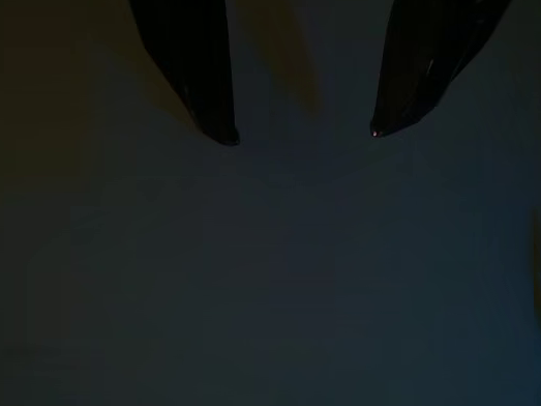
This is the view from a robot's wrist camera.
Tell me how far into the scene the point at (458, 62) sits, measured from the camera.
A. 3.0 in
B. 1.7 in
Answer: A
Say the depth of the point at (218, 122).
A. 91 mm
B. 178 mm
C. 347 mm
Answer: A
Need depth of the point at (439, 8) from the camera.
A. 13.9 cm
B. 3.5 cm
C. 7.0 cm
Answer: C
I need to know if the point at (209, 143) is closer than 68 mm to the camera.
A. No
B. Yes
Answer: A
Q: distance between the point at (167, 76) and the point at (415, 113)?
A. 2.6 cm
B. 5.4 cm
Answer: B
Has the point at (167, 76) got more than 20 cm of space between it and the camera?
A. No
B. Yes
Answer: A
